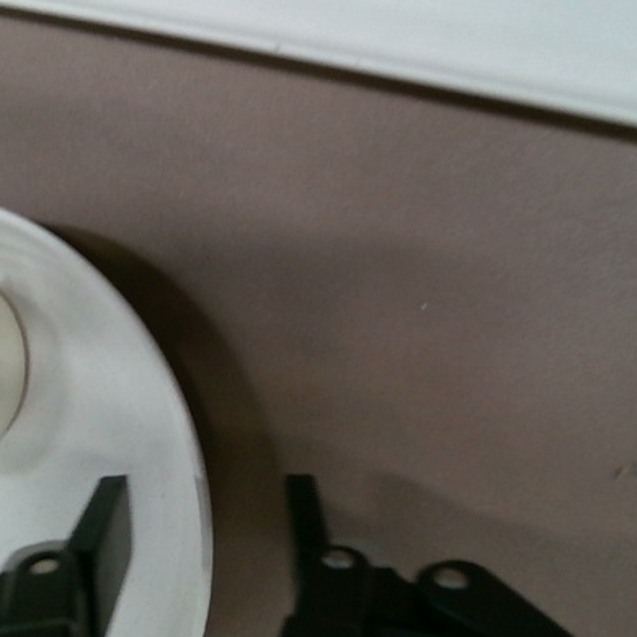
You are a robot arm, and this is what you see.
Are my fingertips within 390 mm of the tray near (608, 2)? Yes or no? yes
